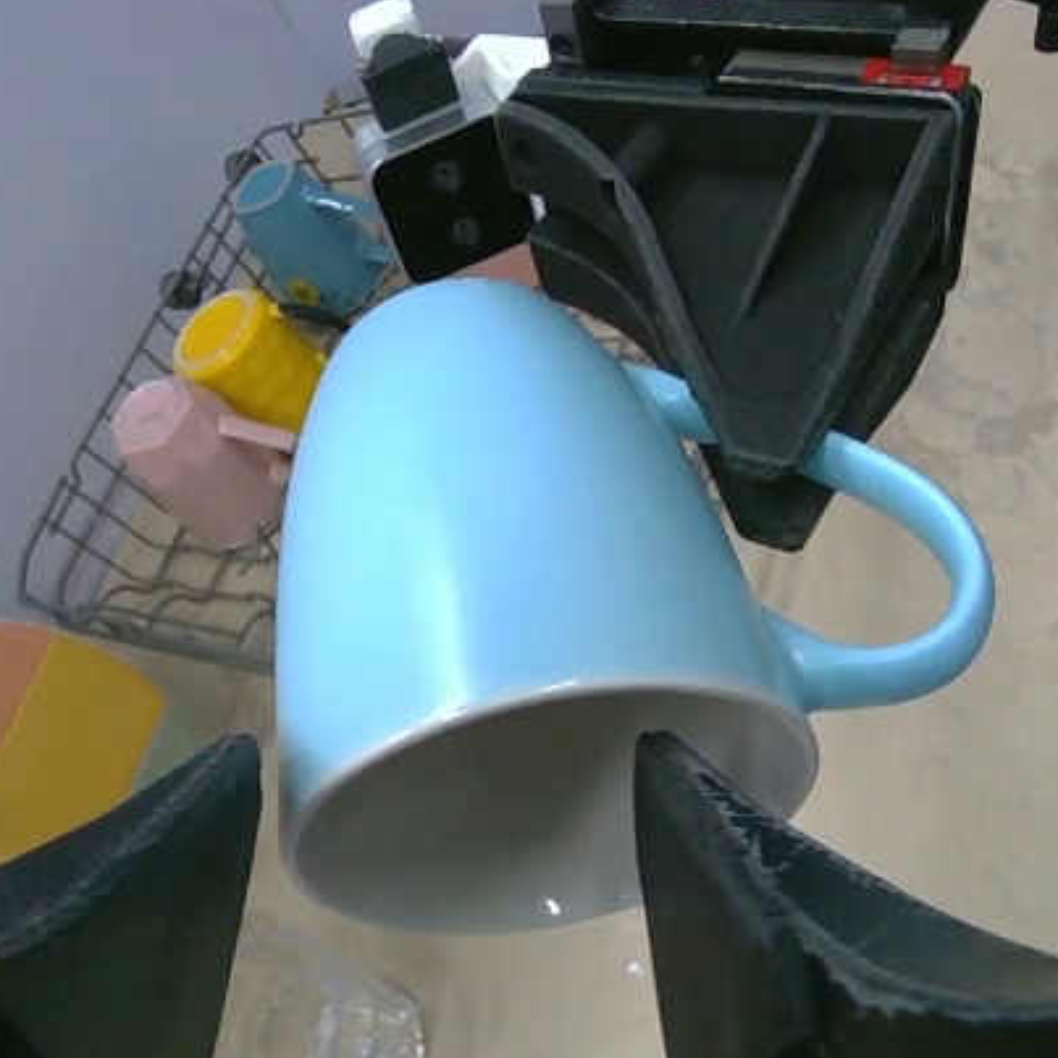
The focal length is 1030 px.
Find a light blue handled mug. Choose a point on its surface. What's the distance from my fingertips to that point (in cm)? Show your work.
Where the fingertips would meet: pixel (444, 761), depth ≈ 14.8 cm
Light blue handled mug: pixel (515, 592), depth ≈ 13.0 cm
Forward = object depth − fingertip depth = 13.0 − 14.8 = -1.8 cm
Right of the fingertips ≈ 1.0 cm
Down from the fingertips ≈ -2.4 cm
Total distance = √(forward² + right² + down²) = √((-1.8)² + 1.0² + (-2.4)²) = 3.2 cm
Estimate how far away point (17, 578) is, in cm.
70.3
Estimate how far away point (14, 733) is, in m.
0.48
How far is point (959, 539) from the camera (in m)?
0.16
